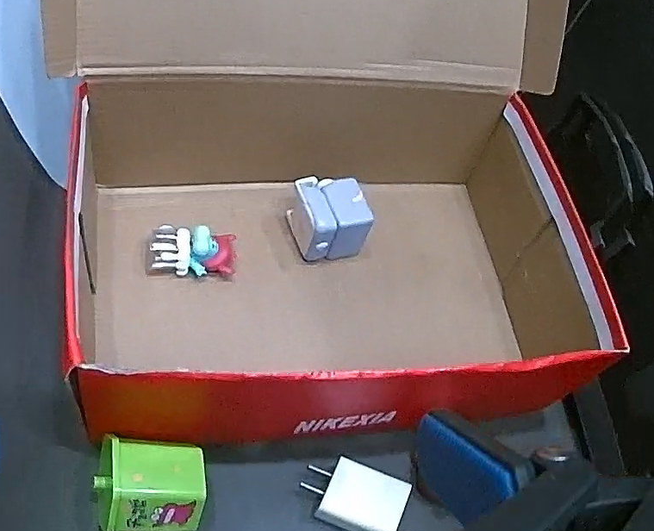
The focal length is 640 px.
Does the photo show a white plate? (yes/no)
No.
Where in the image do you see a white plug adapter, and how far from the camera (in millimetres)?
(361,496), 371 mm
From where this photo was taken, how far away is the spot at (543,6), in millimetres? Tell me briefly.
422 mm.
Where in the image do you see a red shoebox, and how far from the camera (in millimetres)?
(331,402), 344 mm
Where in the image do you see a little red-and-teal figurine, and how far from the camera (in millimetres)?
(195,252), 431 mm
